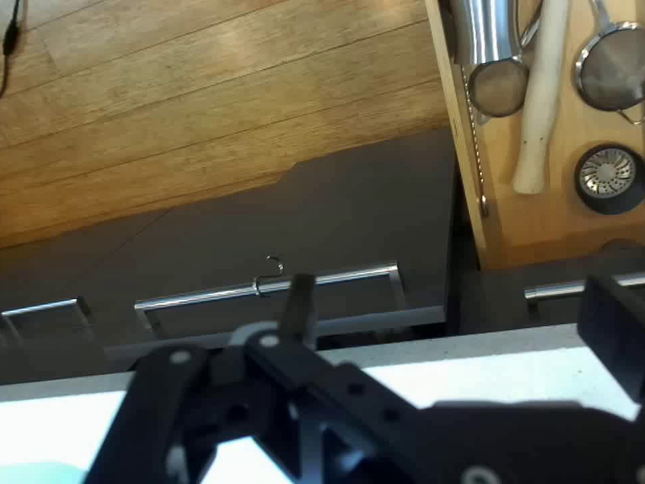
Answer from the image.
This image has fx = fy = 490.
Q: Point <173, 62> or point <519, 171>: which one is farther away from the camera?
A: point <173, 62>
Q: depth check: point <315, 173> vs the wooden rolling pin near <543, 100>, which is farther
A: point <315, 173>
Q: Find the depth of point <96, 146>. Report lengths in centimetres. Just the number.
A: 126.9
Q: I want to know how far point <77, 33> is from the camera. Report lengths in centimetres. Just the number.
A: 115.5
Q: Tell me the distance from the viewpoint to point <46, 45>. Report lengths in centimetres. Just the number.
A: 119.0
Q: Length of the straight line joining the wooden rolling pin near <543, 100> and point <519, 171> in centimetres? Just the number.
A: 9.8
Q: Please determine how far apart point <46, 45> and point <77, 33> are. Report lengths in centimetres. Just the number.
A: 9.5
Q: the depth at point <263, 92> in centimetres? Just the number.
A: 110.2
